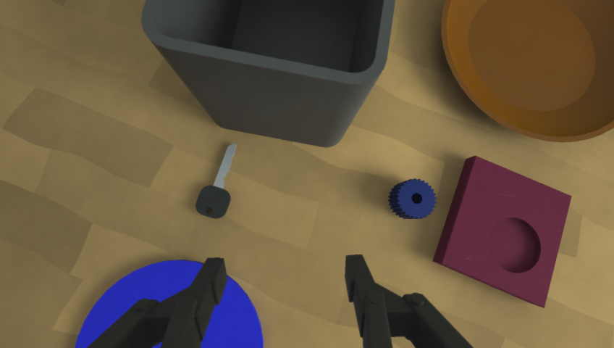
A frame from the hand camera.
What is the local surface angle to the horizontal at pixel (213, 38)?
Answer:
90 degrees.
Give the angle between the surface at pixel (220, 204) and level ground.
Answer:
0 degrees.
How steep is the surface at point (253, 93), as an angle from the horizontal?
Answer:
90 degrees.
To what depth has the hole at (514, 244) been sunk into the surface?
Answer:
0.4 centimeters.
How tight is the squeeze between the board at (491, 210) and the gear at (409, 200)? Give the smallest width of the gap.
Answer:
1.6 centimeters.
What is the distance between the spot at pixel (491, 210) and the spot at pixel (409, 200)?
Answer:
5.4 centimeters.
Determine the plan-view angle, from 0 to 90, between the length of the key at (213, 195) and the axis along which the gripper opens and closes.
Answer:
71 degrees.
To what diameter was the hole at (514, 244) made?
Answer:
3.3 centimeters.
